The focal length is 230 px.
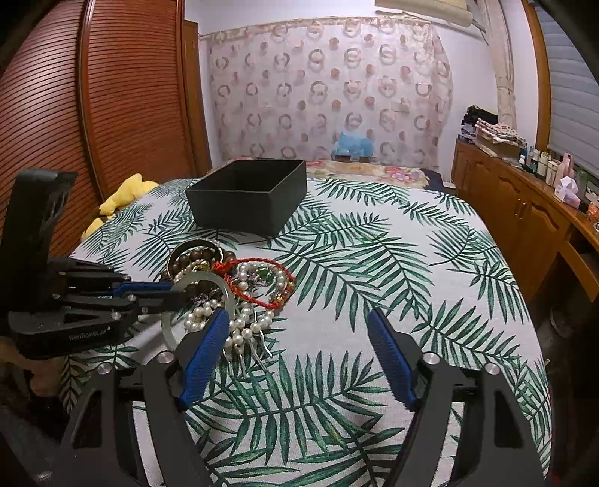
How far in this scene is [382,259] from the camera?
0.223m

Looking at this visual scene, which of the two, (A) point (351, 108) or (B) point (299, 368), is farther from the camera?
(A) point (351, 108)

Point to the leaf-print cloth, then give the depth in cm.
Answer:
(393, 262), 21.9 cm

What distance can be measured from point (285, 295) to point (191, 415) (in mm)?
122

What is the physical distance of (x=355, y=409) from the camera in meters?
0.115

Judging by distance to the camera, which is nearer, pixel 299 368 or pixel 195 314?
pixel 299 368

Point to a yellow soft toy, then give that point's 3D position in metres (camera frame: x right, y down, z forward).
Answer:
(124, 199), at (-0.603, -0.186, 0.619)

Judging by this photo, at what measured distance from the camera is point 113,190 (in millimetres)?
791

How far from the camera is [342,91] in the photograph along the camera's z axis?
5.403ft

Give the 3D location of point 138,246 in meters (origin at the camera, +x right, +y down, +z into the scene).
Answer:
(-0.231, -0.009, 0.277)

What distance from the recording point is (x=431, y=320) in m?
0.159

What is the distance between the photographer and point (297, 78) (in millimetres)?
1639

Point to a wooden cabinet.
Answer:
(524, 210)

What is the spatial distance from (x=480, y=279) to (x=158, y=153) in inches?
55.42

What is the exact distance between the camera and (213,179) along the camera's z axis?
31.8 cm

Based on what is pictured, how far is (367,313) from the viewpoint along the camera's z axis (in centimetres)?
17.4

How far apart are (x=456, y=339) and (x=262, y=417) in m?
0.153

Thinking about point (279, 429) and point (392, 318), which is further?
point (392, 318)

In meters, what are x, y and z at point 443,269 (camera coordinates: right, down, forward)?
(0.149, 0.017, 0.203)

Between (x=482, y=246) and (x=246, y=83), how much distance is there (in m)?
2.325
